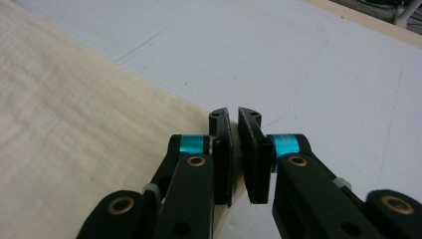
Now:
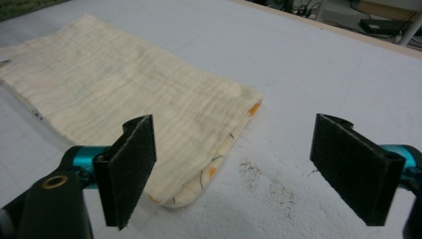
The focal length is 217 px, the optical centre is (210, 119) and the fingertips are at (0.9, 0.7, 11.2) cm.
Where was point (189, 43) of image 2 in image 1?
[148, 41]
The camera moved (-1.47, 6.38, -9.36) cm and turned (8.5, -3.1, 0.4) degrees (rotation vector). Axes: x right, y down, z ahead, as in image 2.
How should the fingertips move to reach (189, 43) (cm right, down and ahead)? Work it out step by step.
Same point in image 1: (148, 41)
Lens distortion: small
Without the rotation = (148, 41) rotated by (-8.5, 3.1, -0.4) degrees = (162, 77)
Shift in y = 77 − 43 = 34 px
Pixels from centre = 77 − 119 = -42 px
Depth = (focal length × move down − pixels from centre × move ahead) / shift = (217 × 6.38 − (-42) × (-9.36)) / 34 = (1384.46 − 393.12) / 34 = 991.34 / 34 = 29.2 cm
Right of the camera = (x − centre x) × depth / focal length = (189 − 210) × 29.2 / 217 = -2.8 cm
Down from the camera = (y − centre y) × depth / focal length = (43 − 119) × 29.2 / 217 = -10.2 cm
From the fingertips = (right, down, depth) − fingertips = (-2.8, -10.2, 29.2) − (0.9, 0.7, 11.2) = (-3.7, -10.9, 18.0) cm
Would closing now pinch that exact spot? no
